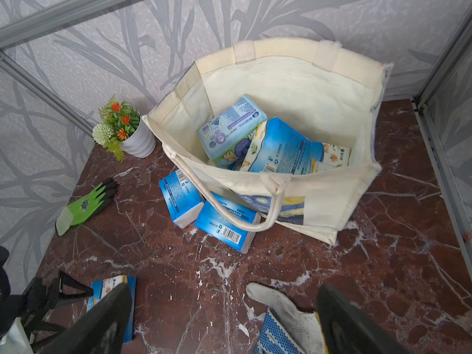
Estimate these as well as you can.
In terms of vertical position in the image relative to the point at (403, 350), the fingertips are further up.
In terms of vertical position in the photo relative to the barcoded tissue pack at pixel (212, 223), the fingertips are further down.
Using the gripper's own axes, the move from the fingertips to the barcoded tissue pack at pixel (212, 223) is 3 centimeters left, 21 centimeters down and 31 centimeters forward.
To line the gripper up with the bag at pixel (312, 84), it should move 16 centimeters right and 7 centimeters up.
